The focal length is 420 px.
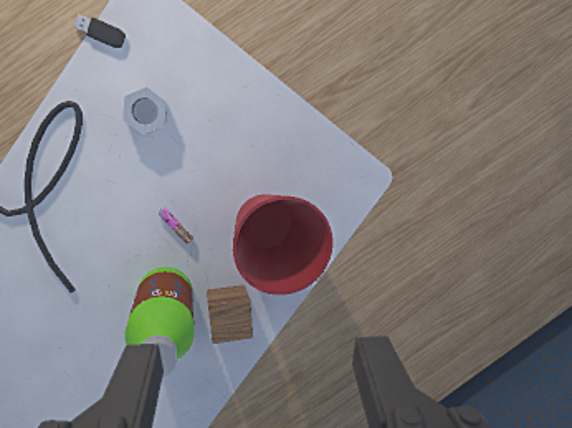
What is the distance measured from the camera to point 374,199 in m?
0.48

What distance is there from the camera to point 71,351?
17.21 inches

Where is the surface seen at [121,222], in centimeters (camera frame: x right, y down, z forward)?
(-17.1, 0.8, 42.2)

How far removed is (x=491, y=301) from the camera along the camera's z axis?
549 mm

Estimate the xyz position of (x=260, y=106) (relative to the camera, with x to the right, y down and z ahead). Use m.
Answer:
(-0.028, -0.111, 0.432)

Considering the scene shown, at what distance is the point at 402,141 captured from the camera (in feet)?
1.56

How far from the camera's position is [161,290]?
14.93 inches

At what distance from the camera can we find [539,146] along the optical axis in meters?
0.52

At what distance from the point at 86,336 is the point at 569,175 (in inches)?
23.33

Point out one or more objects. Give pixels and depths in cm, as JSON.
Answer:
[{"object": "cube", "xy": [230, 314], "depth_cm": 42.5}, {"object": "battery", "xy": [176, 225], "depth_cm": 42.6}, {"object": "bottle", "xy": [162, 314], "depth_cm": 34.4}, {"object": "USB stick", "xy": [101, 30], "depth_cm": 37.6}, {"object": "nut", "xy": [134, 101], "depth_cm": 38.4}, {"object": "cup", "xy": [281, 243], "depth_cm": 45.9}]

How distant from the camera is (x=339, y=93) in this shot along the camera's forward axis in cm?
44.9

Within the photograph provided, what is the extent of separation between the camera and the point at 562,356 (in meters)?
0.57
